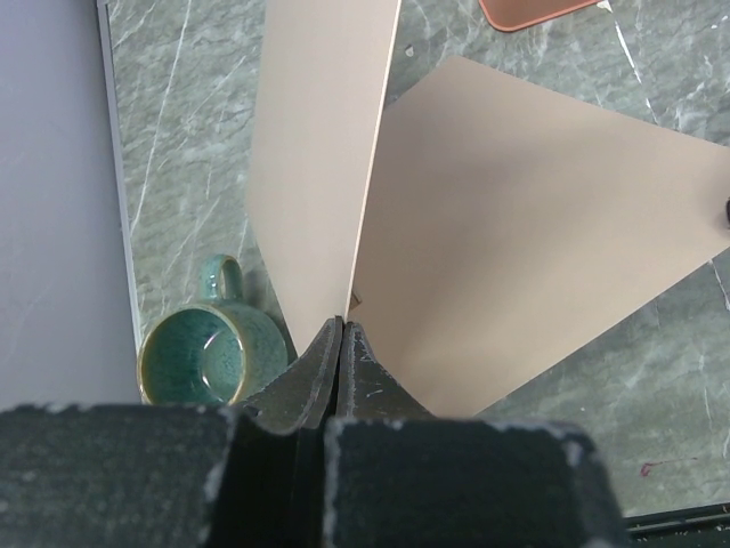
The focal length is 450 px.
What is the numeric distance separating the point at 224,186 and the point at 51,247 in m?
0.166

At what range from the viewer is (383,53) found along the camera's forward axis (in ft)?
0.389

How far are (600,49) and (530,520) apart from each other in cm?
46.4

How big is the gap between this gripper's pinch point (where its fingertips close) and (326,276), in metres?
0.023

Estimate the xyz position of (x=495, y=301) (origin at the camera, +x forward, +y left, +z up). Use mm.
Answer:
(224, -66, -13)

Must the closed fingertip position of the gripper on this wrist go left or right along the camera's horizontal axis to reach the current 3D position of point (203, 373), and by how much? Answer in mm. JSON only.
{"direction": "left", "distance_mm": 134}

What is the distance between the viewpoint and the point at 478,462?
31 millimetres

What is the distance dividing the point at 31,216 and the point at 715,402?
0.585 metres

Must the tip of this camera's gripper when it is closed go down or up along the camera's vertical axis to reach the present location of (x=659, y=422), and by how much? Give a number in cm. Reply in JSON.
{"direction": "down", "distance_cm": 9.3}

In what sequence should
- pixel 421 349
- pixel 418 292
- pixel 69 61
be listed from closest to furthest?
pixel 421 349
pixel 418 292
pixel 69 61

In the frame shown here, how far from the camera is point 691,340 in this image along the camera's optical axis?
1.107 ft

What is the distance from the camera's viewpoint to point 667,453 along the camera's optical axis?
329mm

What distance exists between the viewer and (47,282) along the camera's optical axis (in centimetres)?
39.6

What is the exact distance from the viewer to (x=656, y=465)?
12.97 inches

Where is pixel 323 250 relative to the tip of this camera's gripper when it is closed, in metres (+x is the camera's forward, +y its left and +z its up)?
(0.018, 0.009, 0.028)

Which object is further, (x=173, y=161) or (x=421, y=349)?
(x=173, y=161)

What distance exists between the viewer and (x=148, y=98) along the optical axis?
0.487 meters

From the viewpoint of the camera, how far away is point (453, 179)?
1.007 ft

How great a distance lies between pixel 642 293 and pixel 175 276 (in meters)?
0.398

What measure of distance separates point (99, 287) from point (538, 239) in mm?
423

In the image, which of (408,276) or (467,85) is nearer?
(408,276)

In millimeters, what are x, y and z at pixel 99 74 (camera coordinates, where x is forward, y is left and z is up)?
(545, 325, 249)

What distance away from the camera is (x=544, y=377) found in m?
0.357

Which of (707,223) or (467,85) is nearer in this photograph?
(707,223)

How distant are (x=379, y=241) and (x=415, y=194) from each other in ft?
0.156

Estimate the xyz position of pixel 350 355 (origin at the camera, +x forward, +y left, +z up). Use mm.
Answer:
(108, 3, -19)

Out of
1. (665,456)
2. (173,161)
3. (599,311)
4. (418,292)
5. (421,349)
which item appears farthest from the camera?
(173,161)
